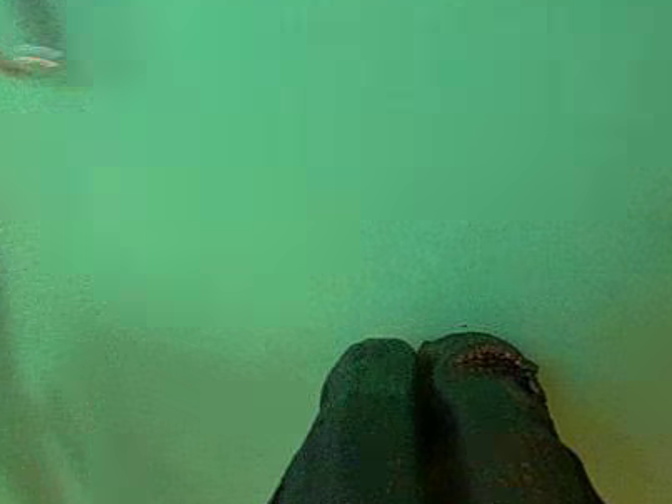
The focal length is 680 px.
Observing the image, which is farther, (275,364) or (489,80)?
(275,364)

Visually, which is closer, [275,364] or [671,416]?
[671,416]

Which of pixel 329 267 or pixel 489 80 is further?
pixel 329 267

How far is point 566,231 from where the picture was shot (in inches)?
3.24

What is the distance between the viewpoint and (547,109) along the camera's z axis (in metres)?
0.079

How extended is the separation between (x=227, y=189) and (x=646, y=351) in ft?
0.240

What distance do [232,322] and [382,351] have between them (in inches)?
1.96

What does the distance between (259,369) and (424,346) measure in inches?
1.79

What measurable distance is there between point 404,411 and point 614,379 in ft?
0.095

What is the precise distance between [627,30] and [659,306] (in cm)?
3.1

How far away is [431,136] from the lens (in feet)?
0.296

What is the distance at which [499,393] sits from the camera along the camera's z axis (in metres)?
0.080

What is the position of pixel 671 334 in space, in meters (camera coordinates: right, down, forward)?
(0.040, 0.010, 0.078)

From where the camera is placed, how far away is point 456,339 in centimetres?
9.4

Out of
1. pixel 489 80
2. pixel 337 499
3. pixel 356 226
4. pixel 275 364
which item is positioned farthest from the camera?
pixel 275 364

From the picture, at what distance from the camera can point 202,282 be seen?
0.441ft

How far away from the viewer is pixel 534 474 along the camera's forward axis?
2.54 inches

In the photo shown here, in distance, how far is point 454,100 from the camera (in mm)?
86

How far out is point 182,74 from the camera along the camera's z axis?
117 millimetres

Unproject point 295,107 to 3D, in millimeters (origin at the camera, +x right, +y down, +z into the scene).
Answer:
(-6, -22, 103)

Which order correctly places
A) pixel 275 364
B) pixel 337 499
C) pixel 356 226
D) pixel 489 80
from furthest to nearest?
pixel 275 364 > pixel 356 226 > pixel 489 80 > pixel 337 499

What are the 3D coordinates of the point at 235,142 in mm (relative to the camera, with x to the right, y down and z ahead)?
(-17, -18, 115)
